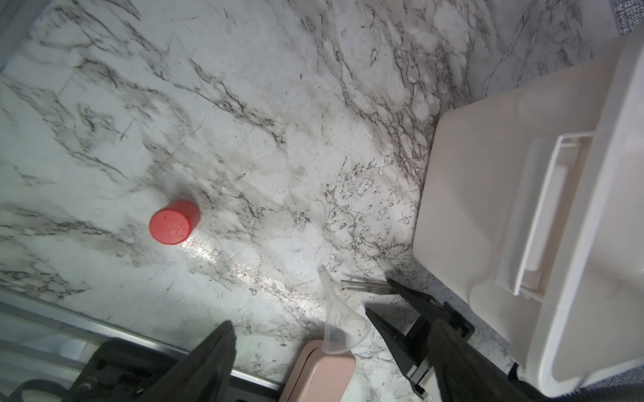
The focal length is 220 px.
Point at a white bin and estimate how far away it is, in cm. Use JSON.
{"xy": [528, 236], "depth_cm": 13.8}
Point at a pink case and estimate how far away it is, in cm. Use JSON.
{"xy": [320, 376], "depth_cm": 25.9}
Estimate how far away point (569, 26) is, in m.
0.328
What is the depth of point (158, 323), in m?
0.227
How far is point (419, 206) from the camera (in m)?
0.304
